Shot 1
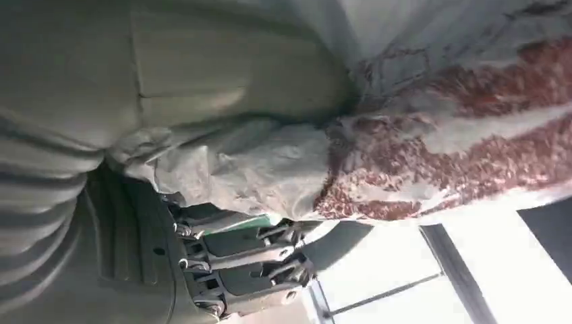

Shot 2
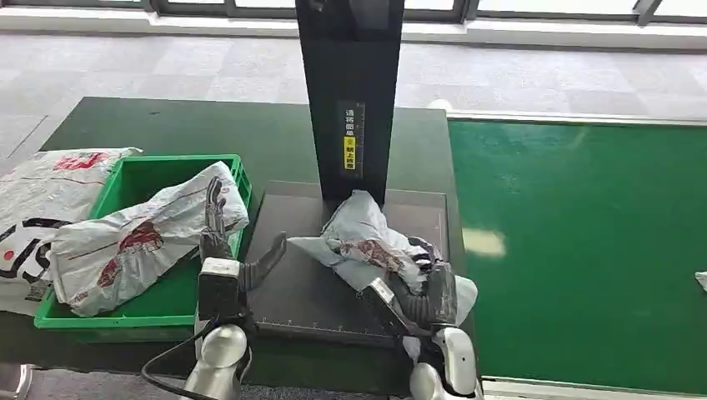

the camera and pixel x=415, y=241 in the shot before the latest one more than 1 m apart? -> Yes.
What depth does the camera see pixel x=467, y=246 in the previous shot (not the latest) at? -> Around 2.72 m.
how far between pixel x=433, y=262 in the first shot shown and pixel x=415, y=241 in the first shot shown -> Around 0.25 m.
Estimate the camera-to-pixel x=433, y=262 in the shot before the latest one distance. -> Around 2.82 m.
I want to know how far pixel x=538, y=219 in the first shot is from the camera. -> Around 2.62 m.
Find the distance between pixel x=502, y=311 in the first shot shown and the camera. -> Around 2.49 m.
